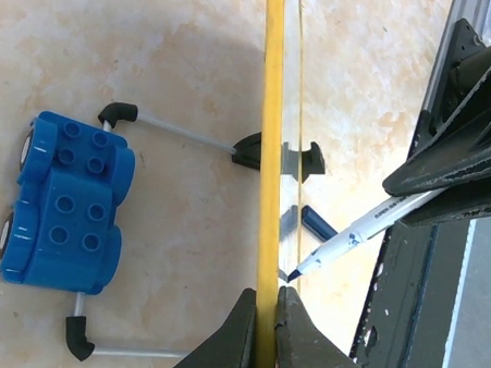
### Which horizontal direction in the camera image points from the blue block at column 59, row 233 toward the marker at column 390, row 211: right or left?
Right

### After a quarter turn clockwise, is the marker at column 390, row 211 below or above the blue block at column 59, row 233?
Below

